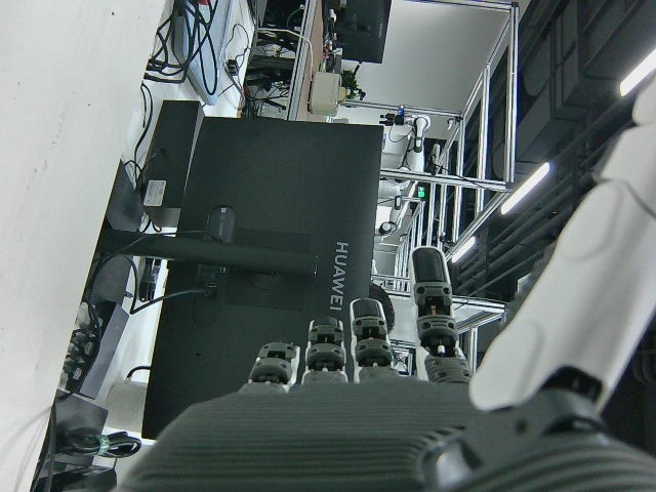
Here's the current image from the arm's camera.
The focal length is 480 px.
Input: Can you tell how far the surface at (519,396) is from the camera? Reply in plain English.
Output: The surface at (519,396) is at a depth of 85 mm.
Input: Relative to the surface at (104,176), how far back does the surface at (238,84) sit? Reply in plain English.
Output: The offset in depth of the surface at (238,84) relative to the surface at (104,176) is 724 mm.
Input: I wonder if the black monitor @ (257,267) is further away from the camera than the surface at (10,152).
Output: Yep
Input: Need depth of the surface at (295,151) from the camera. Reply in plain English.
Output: In this image, the depth of the surface at (295,151) is roughly 794 mm.
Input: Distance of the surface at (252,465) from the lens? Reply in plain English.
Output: Relative to the camera, the surface at (252,465) sits at a depth of 88 mm.
